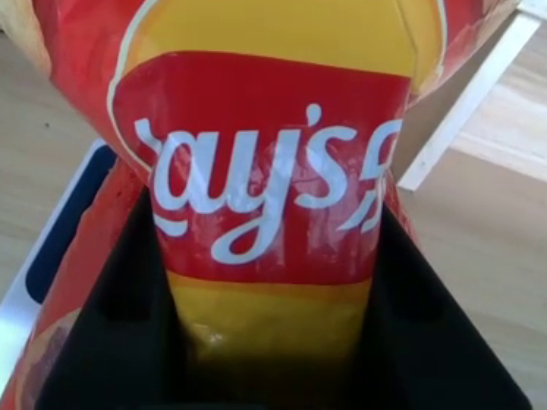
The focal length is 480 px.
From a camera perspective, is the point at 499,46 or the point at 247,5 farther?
the point at 499,46

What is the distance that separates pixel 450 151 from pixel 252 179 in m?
0.444

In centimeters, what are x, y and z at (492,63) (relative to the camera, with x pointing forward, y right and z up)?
(35.5, 15.3, 10.0)

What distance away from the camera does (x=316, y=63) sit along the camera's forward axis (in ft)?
0.214

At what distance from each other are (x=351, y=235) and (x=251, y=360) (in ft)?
0.086

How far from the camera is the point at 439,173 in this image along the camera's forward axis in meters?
0.439

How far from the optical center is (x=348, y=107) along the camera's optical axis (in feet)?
0.221

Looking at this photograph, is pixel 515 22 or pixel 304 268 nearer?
pixel 304 268

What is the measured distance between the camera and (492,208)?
1.401 ft

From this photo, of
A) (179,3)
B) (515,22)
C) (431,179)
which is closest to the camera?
(179,3)

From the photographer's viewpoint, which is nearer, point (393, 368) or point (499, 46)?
point (393, 368)

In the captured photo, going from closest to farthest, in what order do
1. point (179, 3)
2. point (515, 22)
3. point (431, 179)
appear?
point (179, 3)
point (515, 22)
point (431, 179)

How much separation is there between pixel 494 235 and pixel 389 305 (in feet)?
1.162

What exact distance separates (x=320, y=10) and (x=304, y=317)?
0.045m

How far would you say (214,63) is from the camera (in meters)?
0.064

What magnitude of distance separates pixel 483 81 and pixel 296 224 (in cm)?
34.0

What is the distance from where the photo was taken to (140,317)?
0.248 ft

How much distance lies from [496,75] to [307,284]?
0.340 metres

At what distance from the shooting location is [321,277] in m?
0.074

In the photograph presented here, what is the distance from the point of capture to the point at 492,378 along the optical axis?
71 mm

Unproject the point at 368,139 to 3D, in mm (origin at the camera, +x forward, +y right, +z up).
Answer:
(70, 13, 9)

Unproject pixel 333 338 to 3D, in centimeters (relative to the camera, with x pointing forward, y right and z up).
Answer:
(7.9, 0.9, -2.2)

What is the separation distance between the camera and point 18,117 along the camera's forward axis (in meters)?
0.309
